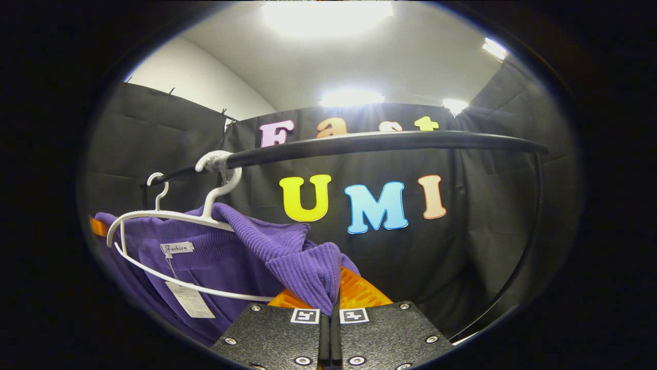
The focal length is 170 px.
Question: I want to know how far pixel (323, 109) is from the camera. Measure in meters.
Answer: 1.060m

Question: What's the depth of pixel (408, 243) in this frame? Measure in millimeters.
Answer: 842mm

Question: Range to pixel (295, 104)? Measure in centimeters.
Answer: 274.8cm

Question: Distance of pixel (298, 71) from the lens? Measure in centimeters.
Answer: 179.3cm

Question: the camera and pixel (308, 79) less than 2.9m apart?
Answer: yes

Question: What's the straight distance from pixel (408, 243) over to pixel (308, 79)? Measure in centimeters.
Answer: 272.9cm

